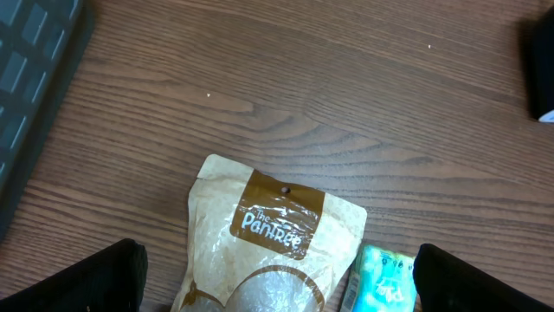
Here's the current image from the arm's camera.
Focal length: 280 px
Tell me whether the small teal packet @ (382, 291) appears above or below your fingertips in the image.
below
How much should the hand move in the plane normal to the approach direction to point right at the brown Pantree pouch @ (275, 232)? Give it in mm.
left: 1, down: 84
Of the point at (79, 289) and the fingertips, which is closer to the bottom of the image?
the point at (79, 289)
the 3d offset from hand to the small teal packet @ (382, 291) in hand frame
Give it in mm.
right: 86, down: 128, forward: 87
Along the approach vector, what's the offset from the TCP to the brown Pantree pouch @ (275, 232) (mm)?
108
